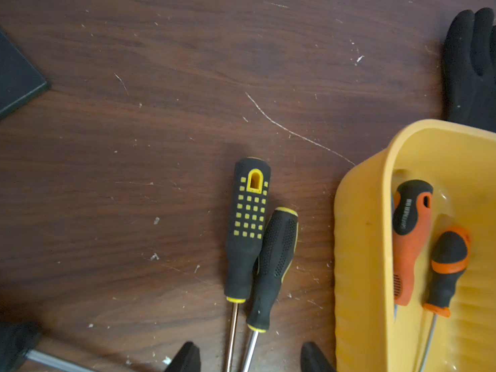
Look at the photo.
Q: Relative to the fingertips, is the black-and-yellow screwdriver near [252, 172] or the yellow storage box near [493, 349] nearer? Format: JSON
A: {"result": "black-and-yellow screwdriver"}
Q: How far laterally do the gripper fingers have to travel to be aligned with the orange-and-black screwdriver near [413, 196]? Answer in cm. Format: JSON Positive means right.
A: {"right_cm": 13.9}
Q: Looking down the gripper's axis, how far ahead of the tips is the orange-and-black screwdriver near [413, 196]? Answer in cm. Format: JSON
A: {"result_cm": 11.4}
